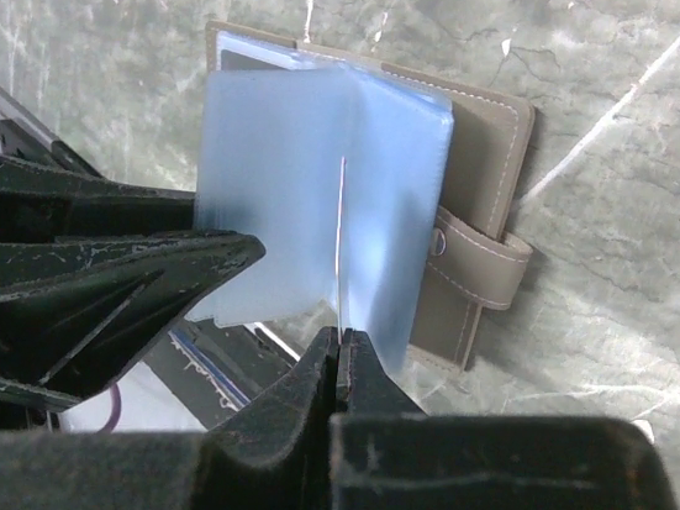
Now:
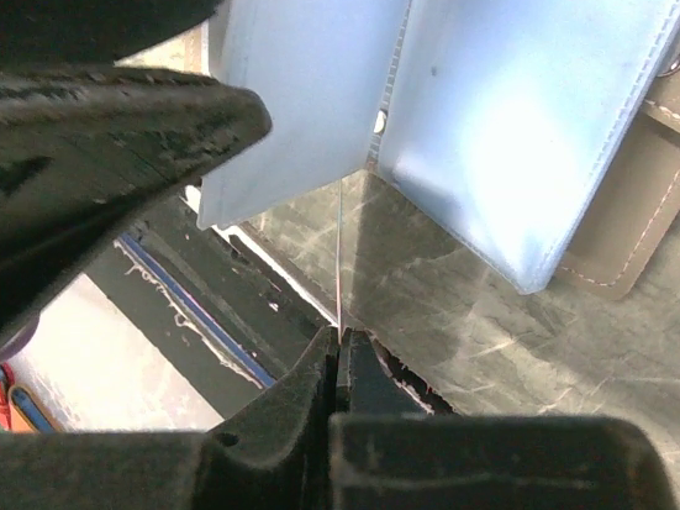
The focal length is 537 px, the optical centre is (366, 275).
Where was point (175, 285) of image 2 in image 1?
[220, 374]
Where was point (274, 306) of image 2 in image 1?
hidden
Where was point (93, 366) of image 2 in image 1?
hidden
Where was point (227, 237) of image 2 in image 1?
[254, 330]
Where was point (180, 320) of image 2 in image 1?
[224, 402]
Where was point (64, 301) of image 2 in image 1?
[140, 403]
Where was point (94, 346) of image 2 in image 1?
hidden
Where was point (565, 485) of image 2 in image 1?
on the gripper
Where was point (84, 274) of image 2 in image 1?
[155, 376]
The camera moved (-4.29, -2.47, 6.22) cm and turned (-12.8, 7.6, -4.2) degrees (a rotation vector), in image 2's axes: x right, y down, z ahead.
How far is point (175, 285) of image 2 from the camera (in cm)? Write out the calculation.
Same point in image 1: (220, 374)
Lens distortion: small
Corrected for the turn = (220, 374) rotated by (12.8, -7.6, 4.2) degrees = (140, 241)
Shift in y = 241 - 285 = -44 px
Pixels from centre = 241 - 275 = -34 px
Depth = (focal length * move down - pixels from centre * move ahead) / shift = (537 * (-2.47) - (-34) * 6.22) / (-44) = (-1326.39 - (-211.48)) / (-44) = -1114.91 / (-44) = 25.3 cm
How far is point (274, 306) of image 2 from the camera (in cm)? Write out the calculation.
Same point in image 1: hidden, so can't triangulate
Estimated depth ≈ 22.3 cm
